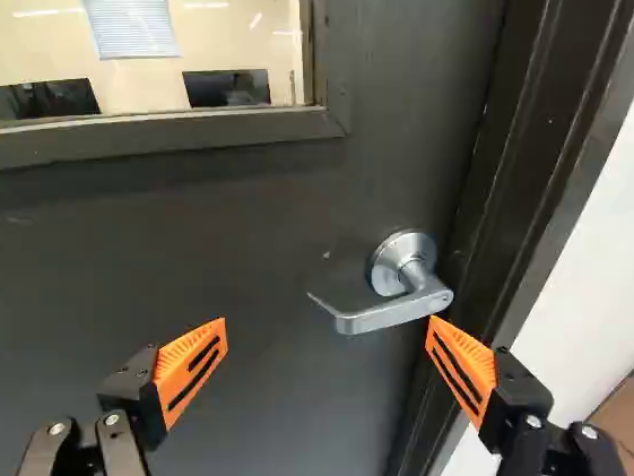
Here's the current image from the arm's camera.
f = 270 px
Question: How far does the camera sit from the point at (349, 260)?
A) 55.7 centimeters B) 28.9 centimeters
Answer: B) 28.9 centimeters

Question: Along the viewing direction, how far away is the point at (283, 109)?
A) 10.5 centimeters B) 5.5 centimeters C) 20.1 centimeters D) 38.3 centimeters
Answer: C) 20.1 centimeters

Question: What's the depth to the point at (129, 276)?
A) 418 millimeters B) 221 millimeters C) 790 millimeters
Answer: B) 221 millimeters

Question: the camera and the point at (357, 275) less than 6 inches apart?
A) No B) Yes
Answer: A) No

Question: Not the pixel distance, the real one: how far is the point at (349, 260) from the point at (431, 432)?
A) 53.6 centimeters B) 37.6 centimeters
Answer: B) 37.6 centimeters

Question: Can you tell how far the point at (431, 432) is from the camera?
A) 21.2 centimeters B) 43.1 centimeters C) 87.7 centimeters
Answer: B) 43.1 centimeters

